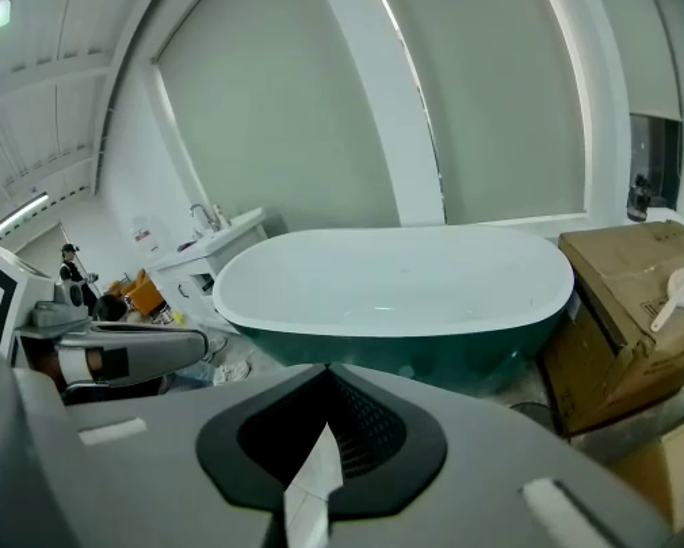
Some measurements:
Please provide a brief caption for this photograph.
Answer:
Wide-angle robotic view of a freestanding bathtub
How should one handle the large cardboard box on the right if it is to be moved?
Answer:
Clear its top, then support it from beneath.
How far does the point at [342, 266] lie from the point of view of this shot? [centimetres] Answer in a sentence.
Answer:
In camera coordinates, the point at [342, 266] has a depth of 103.5 centimetres.
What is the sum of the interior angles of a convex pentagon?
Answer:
540 degrees
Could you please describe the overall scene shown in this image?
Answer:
A wide-angle camera looks over grey equipment towards a freestanding bathtub with a white interior and a dark green exterior. Behind it are pale walls with large covered window-like panels, with a white sink unit to the left and a cardboard box to the right. A person in dark clothing and a cap stands in the background on the left.
Not the pixel distance, the real one: how far is the point at [267, 204] from the tub at [397, 281]? [centimetres] Answer in a sentence.
Answer:
The distance separating the point at [267, 204] and the tub at [397, 281] is roughly 95.8 centimetres.
